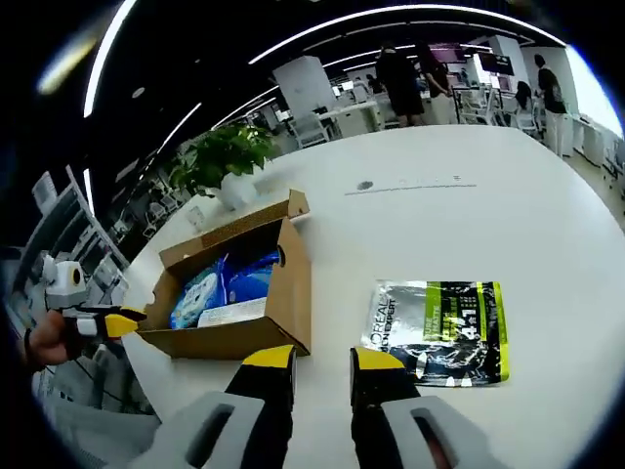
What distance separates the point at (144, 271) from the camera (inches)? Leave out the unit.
27.4
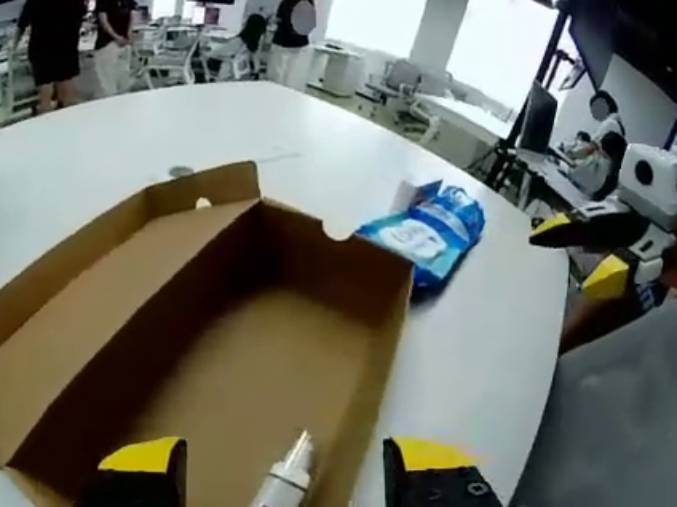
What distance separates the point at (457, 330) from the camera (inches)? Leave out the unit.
14.8
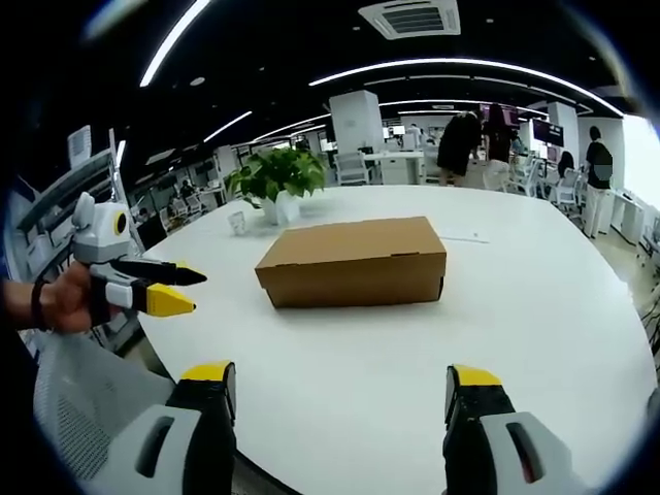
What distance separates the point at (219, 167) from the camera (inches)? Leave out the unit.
196.3
